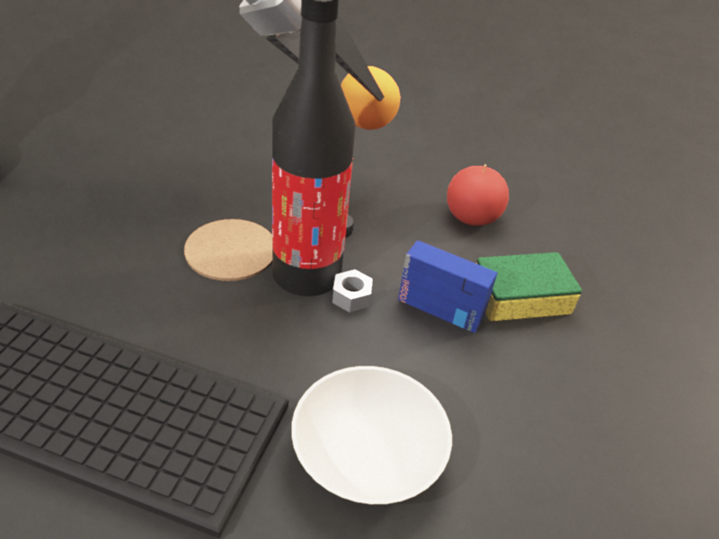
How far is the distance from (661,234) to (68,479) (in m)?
0.720

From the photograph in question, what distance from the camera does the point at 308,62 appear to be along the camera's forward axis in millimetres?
548

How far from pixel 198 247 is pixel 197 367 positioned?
169 millimetres

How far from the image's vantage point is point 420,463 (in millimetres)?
551

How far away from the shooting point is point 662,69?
1216mm

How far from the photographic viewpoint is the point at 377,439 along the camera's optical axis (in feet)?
1.872

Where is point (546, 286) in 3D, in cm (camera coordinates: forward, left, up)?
(68.9, -19.6, -1.7)

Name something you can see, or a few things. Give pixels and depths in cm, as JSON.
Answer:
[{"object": "nut", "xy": [351, 297], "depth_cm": 67.3}, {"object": "bottle", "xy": [312, 162], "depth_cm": 58.6}, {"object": "sponge", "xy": [530, 287], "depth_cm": 68.6}, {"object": "box", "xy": [446, 286], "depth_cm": 66.1}]

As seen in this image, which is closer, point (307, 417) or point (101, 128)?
point (307, 417)

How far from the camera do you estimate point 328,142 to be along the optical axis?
576 mm

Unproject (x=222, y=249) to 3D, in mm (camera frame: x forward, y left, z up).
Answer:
(736, 153, 23)

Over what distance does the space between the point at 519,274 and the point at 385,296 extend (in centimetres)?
14.5

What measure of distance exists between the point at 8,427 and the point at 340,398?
0.894 feet

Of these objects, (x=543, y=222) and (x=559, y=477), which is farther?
(x=543, y=222)

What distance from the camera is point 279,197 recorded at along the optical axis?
62.9cm

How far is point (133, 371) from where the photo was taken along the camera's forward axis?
1.933 feet

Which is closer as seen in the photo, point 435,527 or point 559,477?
point 435,527

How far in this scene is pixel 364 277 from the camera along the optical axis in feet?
2.290
